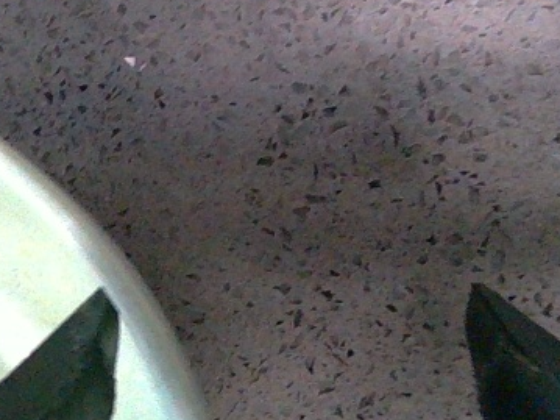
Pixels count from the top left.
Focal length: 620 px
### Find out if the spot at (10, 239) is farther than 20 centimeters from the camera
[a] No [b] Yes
a

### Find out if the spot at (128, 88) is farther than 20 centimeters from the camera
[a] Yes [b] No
b

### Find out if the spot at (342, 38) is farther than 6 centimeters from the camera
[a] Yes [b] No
a

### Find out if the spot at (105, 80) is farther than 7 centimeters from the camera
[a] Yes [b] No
a

